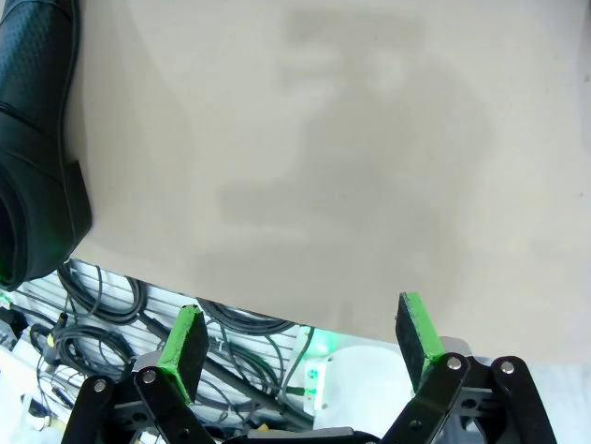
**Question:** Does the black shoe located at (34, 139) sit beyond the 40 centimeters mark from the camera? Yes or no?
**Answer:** no

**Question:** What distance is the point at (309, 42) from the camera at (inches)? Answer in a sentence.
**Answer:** Relative to the camera, the point at (309, 42) sits at a depth of 7.1 inches.

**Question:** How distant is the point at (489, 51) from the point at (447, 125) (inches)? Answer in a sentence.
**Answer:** Taking depth into account, the point at (447, 125) and the point at (489, 51) are 2.2 inches apart.

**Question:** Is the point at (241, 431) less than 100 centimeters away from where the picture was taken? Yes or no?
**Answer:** yes

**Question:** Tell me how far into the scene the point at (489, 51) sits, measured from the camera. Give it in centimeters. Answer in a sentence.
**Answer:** The depth of the point at (489, 51) is 16.4 centimeters.

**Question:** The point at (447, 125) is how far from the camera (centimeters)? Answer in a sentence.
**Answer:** The distance from the camera to the point at (447, 125) is 19.1 centimeters.

